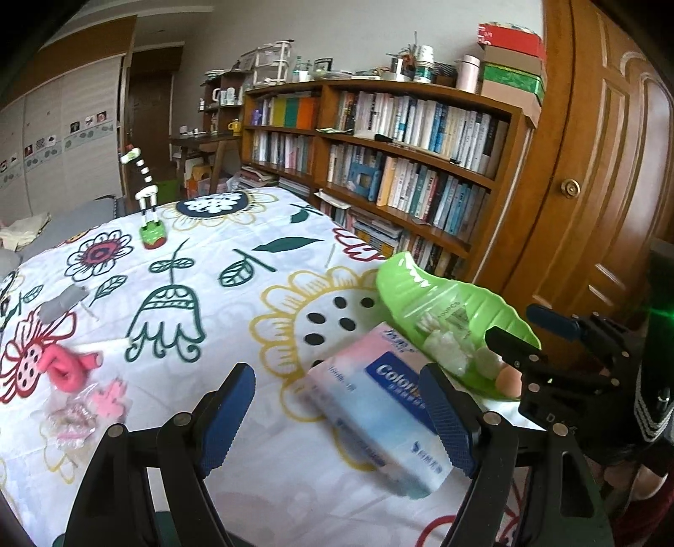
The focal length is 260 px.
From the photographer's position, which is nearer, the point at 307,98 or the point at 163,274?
the point at 163,274

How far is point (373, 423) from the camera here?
0.15 m

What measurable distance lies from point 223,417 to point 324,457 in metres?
0.12

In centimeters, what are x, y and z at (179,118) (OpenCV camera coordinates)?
(-260.4, -291.7, 289.7)

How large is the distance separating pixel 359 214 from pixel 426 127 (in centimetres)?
49.3

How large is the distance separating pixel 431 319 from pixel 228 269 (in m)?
0.26

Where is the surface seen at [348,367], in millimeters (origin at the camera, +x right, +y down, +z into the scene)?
(6, 50, 180)

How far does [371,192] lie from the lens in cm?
97.0

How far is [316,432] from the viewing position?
0.609 ft

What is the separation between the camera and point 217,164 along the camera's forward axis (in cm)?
147.2

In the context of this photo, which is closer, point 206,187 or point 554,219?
point 554,219

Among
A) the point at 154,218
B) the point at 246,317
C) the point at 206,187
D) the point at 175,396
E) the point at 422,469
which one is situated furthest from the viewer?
the point at 206,187

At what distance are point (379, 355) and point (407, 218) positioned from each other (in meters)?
0.83

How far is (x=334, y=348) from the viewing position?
25.4 centimetres

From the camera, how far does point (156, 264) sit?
29.9 centimetres

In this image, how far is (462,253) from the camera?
78.5 cm

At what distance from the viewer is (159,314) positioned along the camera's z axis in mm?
240
